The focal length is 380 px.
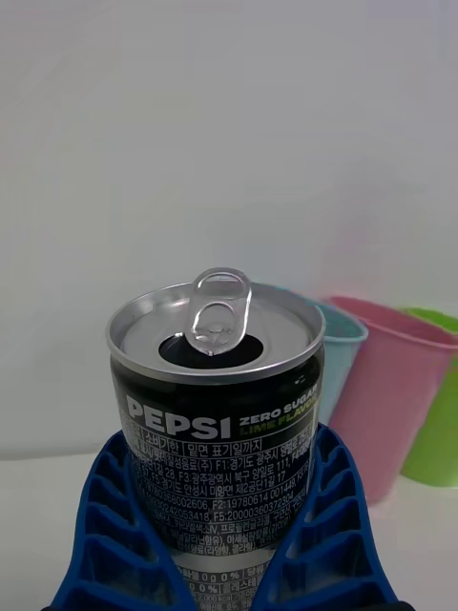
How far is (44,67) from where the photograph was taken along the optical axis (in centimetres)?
29.7

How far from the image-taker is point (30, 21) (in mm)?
285

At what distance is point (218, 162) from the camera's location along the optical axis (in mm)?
384

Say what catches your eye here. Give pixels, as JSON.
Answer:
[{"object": "can", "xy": [215, 420]}]

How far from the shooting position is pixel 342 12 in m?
0.391

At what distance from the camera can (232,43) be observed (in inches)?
13.89

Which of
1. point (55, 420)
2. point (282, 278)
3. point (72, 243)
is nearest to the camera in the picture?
point (72, 243)

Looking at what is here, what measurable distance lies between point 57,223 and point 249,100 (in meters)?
0.224

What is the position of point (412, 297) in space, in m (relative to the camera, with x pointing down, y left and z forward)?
(-0.016, -0.293, 0.591)

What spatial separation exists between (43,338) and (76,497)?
0.160 meters

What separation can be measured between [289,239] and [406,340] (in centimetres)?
17.4

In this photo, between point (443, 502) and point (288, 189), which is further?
point (443, 502)

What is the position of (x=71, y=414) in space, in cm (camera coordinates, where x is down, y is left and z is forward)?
(11.6, 17.0, 40.4)

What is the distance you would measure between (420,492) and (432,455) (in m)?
0.052

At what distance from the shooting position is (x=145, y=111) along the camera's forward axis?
339 millimetres

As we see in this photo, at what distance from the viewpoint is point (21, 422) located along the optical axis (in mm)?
384

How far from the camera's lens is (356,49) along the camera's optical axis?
1.346 feet
